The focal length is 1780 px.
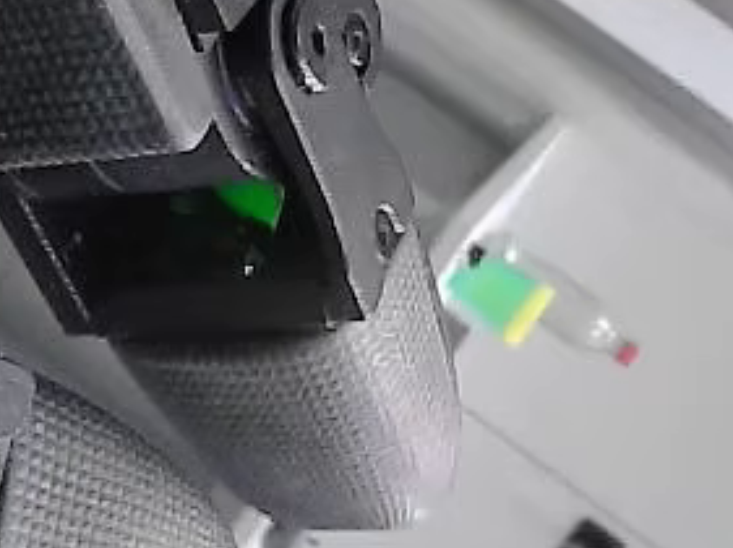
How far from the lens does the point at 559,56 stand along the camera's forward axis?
2478 millimetres

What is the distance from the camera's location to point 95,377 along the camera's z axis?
2571 millimetres

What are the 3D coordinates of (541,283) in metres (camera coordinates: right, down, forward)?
(0.184, 0.010, 1.857)

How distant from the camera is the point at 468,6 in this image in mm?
2459

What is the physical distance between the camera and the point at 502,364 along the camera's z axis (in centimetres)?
249.0

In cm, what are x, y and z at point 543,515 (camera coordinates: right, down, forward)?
(25.8, 34.5, 252.1)

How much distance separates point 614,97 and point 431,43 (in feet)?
0.91

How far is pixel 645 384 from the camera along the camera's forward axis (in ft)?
8.07

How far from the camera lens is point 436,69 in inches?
93.21

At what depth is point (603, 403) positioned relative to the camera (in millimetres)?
2475

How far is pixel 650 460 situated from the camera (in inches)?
97.50

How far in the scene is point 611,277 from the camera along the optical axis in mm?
2443

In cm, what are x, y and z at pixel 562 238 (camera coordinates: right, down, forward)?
(27.2, -4.8, 244.5)
